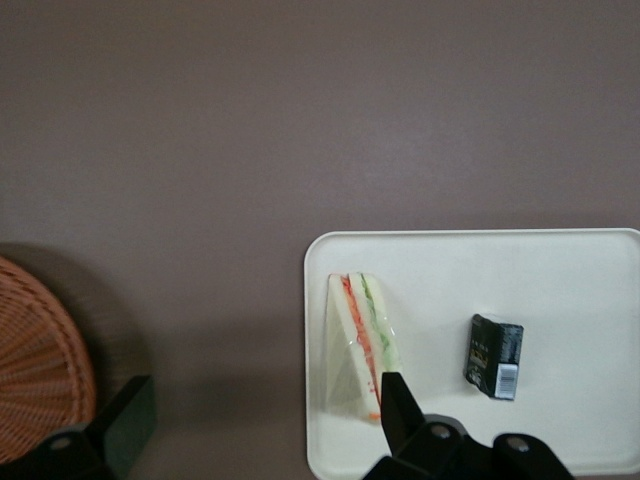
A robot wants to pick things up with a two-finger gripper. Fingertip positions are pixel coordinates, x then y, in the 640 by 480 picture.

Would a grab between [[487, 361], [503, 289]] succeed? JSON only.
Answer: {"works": false, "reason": "finger_hits_object"}

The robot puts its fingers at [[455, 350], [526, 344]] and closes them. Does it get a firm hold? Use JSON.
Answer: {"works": true}

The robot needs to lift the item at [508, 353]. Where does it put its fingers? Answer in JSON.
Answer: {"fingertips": [[452, 359], [528, 346]]}

